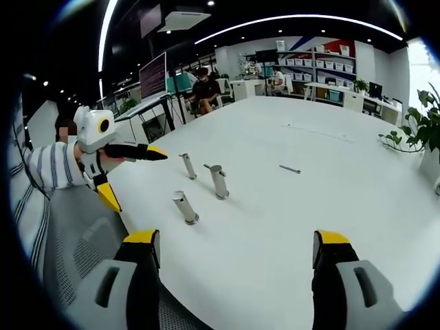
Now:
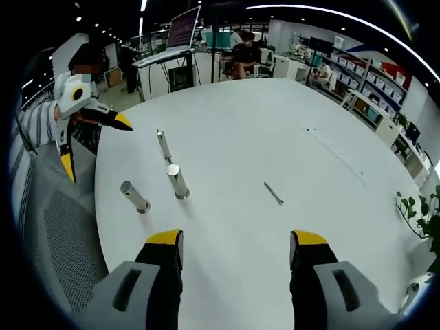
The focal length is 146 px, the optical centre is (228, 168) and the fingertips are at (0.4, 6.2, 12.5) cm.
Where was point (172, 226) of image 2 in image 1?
[227, 222]
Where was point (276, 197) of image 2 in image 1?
[293, 170]
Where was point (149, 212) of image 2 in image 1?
[198, 221]
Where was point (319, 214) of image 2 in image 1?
[328, 169]
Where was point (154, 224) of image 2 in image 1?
[210, 228]
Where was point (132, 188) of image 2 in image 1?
[184, 195]
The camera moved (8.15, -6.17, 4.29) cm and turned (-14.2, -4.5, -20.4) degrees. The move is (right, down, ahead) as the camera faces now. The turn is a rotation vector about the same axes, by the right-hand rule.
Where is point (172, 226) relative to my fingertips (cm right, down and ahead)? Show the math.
Same point in image 1: (227, 222)
Lens distortion: too large to triangulate
Estimated depth ~ 19.6 cm
Right of the camera ~ -8.4 cm
Down from the camera ~ 8.8 cm
From the fingertips = (right, down, depth) - fingertips = (-8.4, 8.8, 19.6) - (0.4, 6.2, 12.5) = (-8.8, 2.6, 7.1) cm
Would closing now pinch that exact spot? no
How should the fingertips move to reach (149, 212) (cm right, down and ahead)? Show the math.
Same point in image 1: (198, 221)
Lens distortion: too large to triangulate
Estimated depth ~ 20.6 cm
Right of the camera ~ -13.0 cm
Down from the camera ~ 7.2 cm
From the fingertips = (right, down, depth) - fingertips = (-13.0, 7.2, 20.6) - (0.4, 6.2, 12.5) = (-13.4, 1.0, 8.1) cm
Would closing now pinch that exact spot? no
